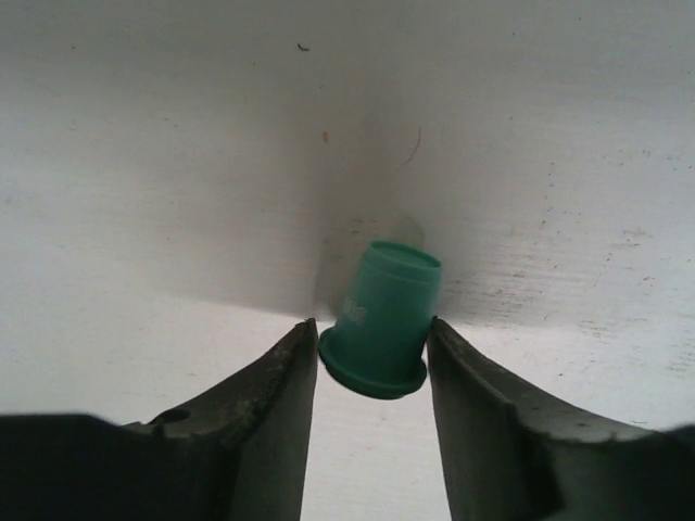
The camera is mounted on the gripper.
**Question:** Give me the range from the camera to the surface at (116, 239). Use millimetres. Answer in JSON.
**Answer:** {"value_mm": 151}

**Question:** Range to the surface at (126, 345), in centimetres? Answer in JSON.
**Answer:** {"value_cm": 17.3}

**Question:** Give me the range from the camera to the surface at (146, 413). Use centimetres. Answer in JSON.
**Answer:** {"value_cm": 19.0}

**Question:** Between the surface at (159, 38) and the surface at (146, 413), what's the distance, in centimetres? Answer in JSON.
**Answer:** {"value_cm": 15.4}

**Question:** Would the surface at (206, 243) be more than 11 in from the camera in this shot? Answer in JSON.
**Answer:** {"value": false}

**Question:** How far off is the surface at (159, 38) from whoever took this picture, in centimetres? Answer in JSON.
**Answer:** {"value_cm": 12.0}

